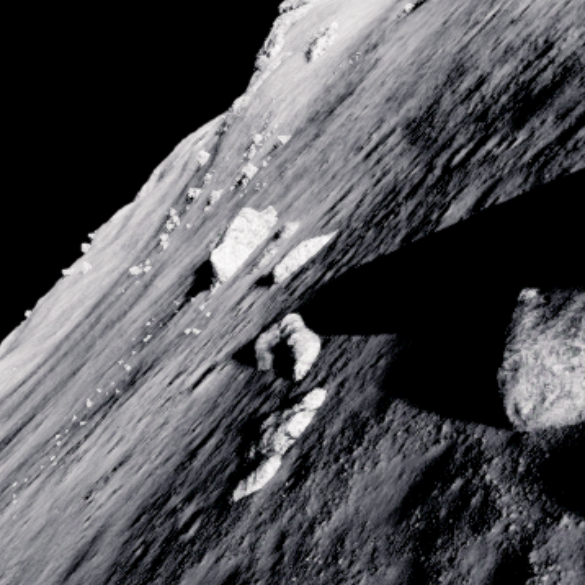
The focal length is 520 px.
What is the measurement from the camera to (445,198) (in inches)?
626

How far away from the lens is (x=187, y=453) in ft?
48.3

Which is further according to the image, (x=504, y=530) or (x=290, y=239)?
(x=290, y=239)

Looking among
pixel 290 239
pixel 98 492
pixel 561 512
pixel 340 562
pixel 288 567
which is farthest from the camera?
pixel 290 239

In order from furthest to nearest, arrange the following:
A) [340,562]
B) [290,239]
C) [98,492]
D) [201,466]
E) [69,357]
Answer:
[69,357] → [290,239] → [98,492] → [201,466] → [340,562]

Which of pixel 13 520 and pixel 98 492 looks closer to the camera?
pixel 98 492

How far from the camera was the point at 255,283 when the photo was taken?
2547 cm

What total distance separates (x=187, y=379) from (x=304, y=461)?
40.5 feet

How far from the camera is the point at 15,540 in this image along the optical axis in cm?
1986

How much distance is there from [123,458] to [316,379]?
10430mm

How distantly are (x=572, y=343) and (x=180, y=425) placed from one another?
1342 centimetres

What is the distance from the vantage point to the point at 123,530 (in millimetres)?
13455

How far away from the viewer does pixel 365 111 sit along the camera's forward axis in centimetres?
4264

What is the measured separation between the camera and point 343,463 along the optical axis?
28.5 ft

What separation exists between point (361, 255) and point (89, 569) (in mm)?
12398

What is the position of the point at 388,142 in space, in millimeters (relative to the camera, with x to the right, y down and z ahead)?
(4799, -7621, 29322)

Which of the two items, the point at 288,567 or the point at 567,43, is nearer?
the point at 288,567

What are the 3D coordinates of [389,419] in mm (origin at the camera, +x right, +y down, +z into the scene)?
(1581, 2154, 8748)

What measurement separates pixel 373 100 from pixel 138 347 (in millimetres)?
26417

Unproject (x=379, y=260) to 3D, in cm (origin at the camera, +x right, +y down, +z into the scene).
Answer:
(243, -82, 1573)

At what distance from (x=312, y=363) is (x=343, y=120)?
38.0 m

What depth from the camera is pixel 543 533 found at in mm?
5205

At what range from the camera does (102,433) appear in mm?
23534
